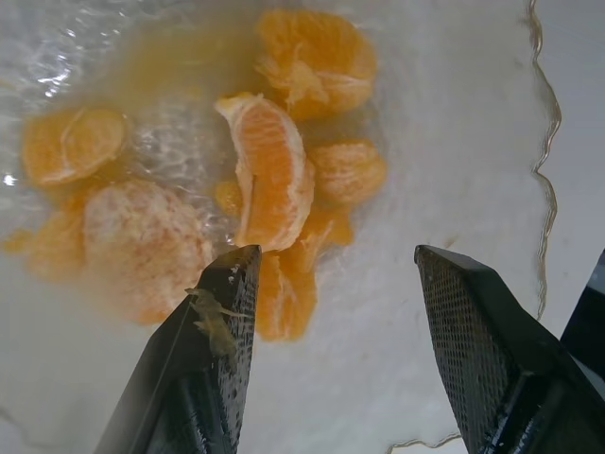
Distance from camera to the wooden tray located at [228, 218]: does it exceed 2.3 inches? no wooden tray in this image
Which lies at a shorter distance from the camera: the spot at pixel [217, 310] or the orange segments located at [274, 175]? the spot at pixel [217, 310]
